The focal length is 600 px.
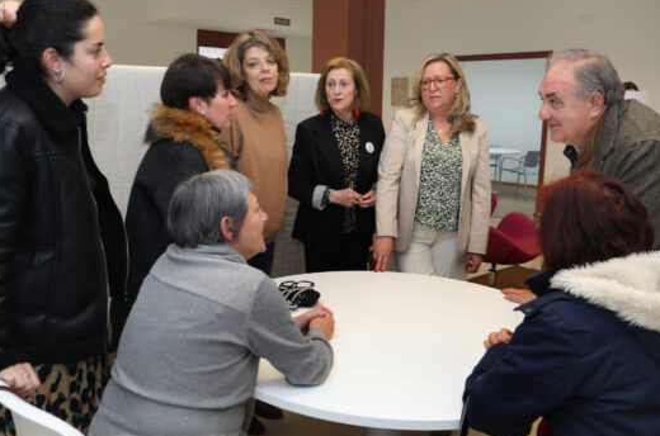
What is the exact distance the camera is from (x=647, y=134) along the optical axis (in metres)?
1.83

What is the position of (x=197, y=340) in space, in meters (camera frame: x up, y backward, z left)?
(-0.29, -1.39, 0.31)

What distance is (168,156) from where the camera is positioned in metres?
1.99

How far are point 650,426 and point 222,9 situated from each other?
9.88 m

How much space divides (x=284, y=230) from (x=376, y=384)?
210 cm

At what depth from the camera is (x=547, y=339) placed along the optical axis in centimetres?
122

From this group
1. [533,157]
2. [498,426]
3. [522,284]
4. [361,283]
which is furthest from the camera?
[533,157]

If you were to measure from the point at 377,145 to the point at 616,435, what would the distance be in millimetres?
2085

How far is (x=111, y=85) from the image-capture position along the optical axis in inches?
106

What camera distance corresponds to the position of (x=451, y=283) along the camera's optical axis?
8.40ft

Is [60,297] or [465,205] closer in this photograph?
[60,297]

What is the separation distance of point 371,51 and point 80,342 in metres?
3.15

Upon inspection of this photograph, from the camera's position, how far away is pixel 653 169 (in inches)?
71.2

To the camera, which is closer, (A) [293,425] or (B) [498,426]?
(B) [498,426]

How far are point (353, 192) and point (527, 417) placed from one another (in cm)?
177

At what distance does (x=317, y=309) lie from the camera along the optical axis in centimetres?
190

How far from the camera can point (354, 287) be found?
246cm

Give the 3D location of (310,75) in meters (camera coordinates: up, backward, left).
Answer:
(0.86, -3.67, 0.12)

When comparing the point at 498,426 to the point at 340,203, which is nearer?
the point at 498,426

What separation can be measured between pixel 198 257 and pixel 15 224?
432 mm

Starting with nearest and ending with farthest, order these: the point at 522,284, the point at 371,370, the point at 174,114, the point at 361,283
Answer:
the point at 371,370 → the point at 174,114 → the point at 361,283 → the point at 522,284

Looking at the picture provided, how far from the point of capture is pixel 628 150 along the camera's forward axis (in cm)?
184

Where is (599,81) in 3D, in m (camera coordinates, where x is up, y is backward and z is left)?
(0.44, -2.00, -0.88)
